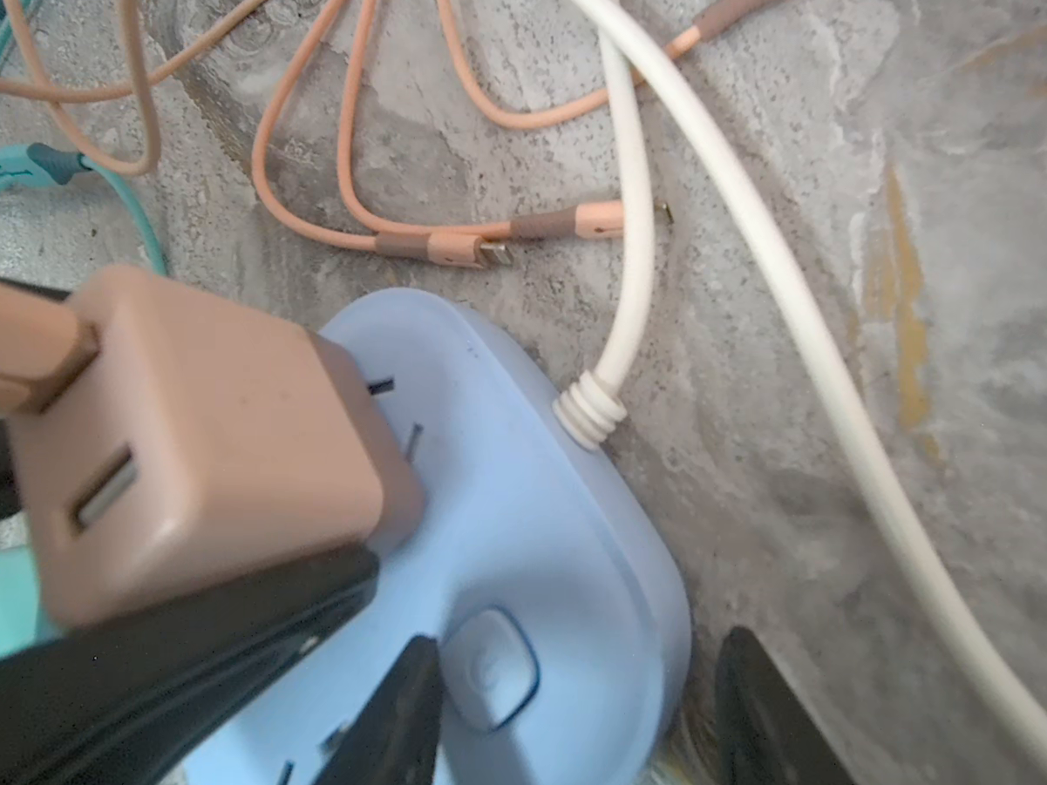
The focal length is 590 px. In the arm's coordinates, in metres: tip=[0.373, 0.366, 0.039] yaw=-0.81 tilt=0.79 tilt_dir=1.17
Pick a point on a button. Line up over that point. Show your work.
Button: at (493, 667)
Going straight down, the gripper lands at: (558, 666)
Gap right in the picture: about -0.009 m
Gap up in the picture: about 0.000 m
Picture right, in the arm's axes = (cos(yaw), sin(yaw)) = (cos(-0.81), sin(-0.81)) = (0.689, -0.724)
Picture up, in the arm's axes = (-sin(yaw), cos(yaw)) = (0.724, 0.689)
Move = gap right * picture right + gap up * picture up = -0.009 * (0.689, -0.724) + 0.000 * (0.724, 0.689) = (-0.006, 0.007) m
Target = tip + move = (0.373, 0.366) + (-0.006, 0.007) = (0.367, 0.373) m
Length of the move = sqrt((-0.006)^2 + 0.007^2) = 0.009 m
Lined up before the move (within 0.02 m)? 0.009 < 0.02, so yes
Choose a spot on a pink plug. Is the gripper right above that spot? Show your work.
Pink plug: at (203, 445)
Going straight down, the gripper lands at: (558, 666)
Gap right in the picture: about -0.024 m
Gap up in the picture: about 0.031 m
Picture right, in the arm's axes = (cos(yaw), sin(yaw)) = (cos(-0.81), sin(-0.81)) = (0.689, -0.724)
Picture up, in the arm's axes = (-sin(yaw), cos(yaw)) = (0.724, 0.689)
Move = gap right * picture right + gap up * picture up = -0.024 * (0.689, -0.724) + 0.031 * (0.724, 0.689) = (0.006, 0.039) m
Target = tip + move = (0.373, 0.366) + (0.006, 0.039) = (0.379, 0.405) m
Length of the move = sqrt(0.006^2 + 0.039^2) = 0.039 m
Lined up (within 0.02 m)? 0.039 >= 0.02, so no
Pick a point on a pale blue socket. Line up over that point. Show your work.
Pale blue socket: at (539, 528)
Going straight down, the gripper lands at: (558, 666)
Gap right in the picture: about -0.003 m
Gap up in the picture: about 0.020 m
Picture right, in the arm's axes = (cos(yaw), sin(yaw)) = (cos(-0.81), sin(-0.81)) = (0.689, -0.724)
Picture up, in the arm's axes = (-sin(yaw), cos(yaw)) = (0.724, 0.689)
Move = gap right * picture right + gap up * picture up = -0.003 * (0.689, -0.724) + 0.020 * (0.724, 0.689) = (0.012, 0.016) m
Target = tip + move = (0.373, 0.366) + (0.012, 0.016) = (0.385, 0.382) m
Length of the move = sqrt(0.012^2 + 0.016^2) = 0.02000 m
Lined up before the move (within 0.02 m)? 0.02000 >= 0.02, so no
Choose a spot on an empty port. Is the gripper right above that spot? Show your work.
Empty port: at (103, 495)
Going straight down, the gripper lands at: (558, 666)
Gap right in the picture: about -0.035 m
Gap up in the picture: about 0.026 m
Picture right, in the arm's axes = (cos(yaw), sin(yaw)) = (cos(-0.81), sin(-0.81)) = (0.689, -0.724)
Picture up, in the arm's axes = (-sin(yaw), cos(yaw)) = (0.724, 0.689)
Move = gap right * picture right + gap up * picture up = -0.035 * (0.689, -0.724) + 0.026 * (0.724, 0.689) = (-0.005, 0.043) m
Target = tip + move = (0.373, 0.366) + (-0.005, 0.043) = (0.368, 0.409) m
Length of the move = sqrt((-0.005)^2 + 0.043^2) = 0.043 m
Lined up (within 0.02 m)? 0.043 >= 0.02, so no
